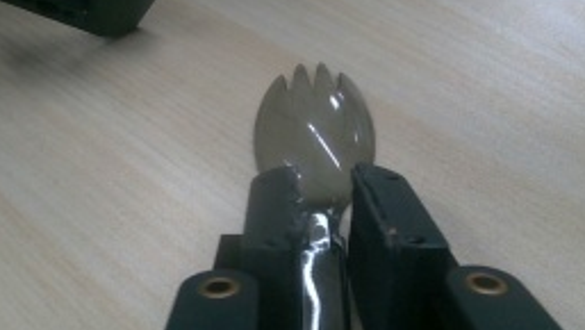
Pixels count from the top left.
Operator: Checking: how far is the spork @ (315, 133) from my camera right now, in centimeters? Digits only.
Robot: 10.9
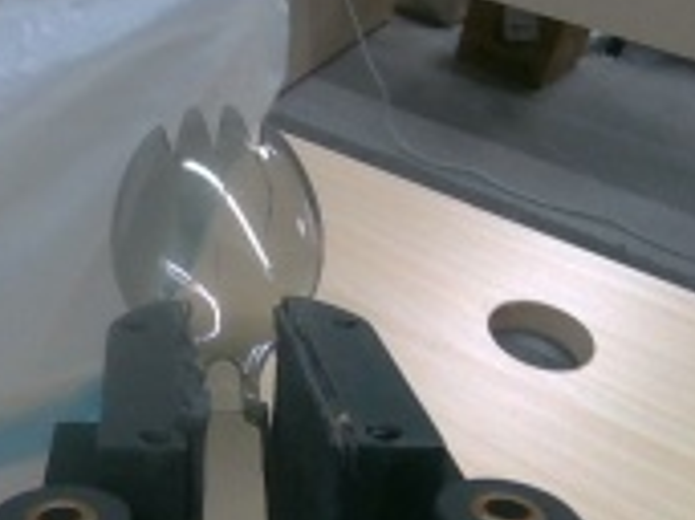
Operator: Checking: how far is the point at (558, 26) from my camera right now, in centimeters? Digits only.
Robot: 199.9
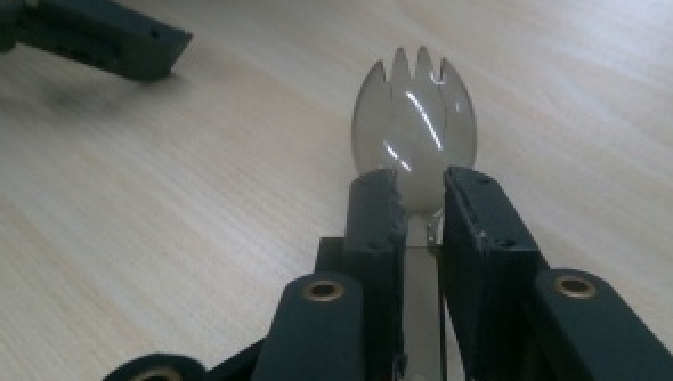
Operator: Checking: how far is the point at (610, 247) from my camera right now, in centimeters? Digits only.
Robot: 13.0
